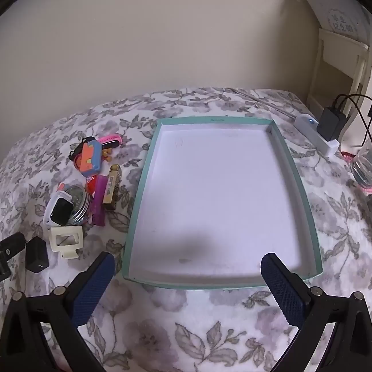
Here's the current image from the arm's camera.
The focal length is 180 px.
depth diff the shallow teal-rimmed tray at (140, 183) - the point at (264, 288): 75 mm
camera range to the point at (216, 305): 161 mm
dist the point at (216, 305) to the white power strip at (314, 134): 365 mm
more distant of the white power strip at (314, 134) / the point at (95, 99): The point at (95, 99)
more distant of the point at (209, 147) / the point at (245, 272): The point at (209, 147)
